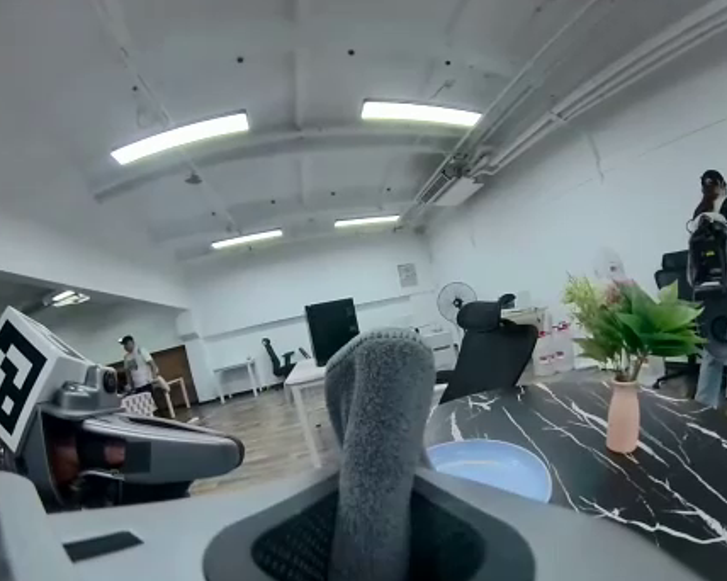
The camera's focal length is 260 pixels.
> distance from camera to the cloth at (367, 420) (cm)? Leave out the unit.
7.3
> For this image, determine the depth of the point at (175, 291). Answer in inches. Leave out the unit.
184.9
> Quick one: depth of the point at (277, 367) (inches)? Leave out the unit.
195.4
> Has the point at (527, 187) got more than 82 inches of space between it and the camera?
Yes
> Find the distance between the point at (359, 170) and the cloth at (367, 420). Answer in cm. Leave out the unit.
442.2
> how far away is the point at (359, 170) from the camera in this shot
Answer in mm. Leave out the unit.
4037
